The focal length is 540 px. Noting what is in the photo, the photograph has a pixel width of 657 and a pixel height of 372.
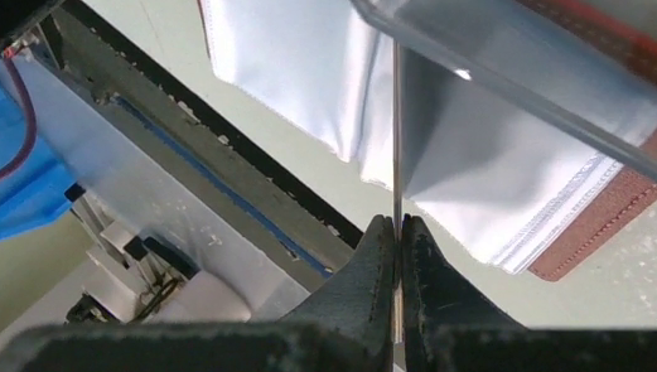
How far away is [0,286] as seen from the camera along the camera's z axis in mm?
1806

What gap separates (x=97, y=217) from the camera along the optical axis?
87.3 cm

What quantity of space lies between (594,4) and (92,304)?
42.11 inches

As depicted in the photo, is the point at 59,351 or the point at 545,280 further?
the point at 545,280

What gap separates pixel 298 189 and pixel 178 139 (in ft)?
0.333

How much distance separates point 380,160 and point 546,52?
0.080 m

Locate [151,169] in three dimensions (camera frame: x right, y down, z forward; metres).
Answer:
(-0.136, -0.013, 0.444)

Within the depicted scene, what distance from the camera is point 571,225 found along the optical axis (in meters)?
0.147

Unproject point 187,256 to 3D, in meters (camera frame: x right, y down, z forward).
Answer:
(-0.155, 0.078, 0.637)

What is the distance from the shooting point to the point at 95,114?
433 mm

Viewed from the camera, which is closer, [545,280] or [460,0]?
[460,0]

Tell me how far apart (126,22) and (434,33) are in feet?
0.634

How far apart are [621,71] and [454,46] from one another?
0.040 m

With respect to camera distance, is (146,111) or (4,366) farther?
(146,111)

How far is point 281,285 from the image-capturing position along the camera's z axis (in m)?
0.437

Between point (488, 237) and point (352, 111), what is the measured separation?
60mm

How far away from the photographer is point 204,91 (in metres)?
0.272

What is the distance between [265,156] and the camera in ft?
0.935

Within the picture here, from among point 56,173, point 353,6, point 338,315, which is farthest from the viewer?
point 56,173

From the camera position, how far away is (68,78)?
0.395 m

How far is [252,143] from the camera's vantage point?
28.3 centimetres

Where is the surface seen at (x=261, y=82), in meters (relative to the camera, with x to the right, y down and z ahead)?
(-0.024, -0.038, 0.201)

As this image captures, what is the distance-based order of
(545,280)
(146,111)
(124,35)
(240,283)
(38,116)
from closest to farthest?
1. (545,280)
2. (124,35)
3. (146,111)
4. (240,283)
5. (38,116)
